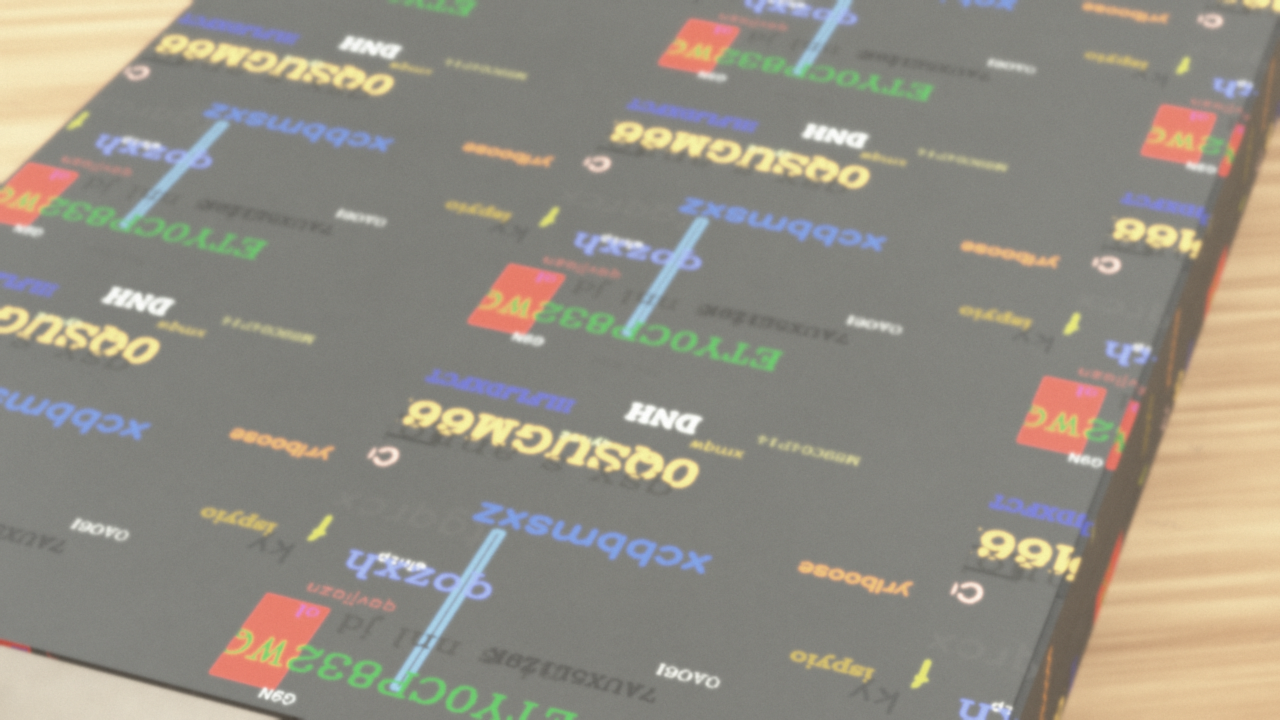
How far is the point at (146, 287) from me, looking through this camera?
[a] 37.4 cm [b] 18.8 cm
[a] 37.4 cm
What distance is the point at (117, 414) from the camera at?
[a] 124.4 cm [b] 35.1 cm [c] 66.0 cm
[b] 35.1 cm
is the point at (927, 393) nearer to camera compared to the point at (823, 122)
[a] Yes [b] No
[a] Yes
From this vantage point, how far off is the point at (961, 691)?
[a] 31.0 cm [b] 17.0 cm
[a] 31.0 cm
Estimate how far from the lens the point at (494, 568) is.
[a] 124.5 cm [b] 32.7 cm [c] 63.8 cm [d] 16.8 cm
[b] 32.7 cm
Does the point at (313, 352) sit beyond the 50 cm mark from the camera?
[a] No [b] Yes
[a] No
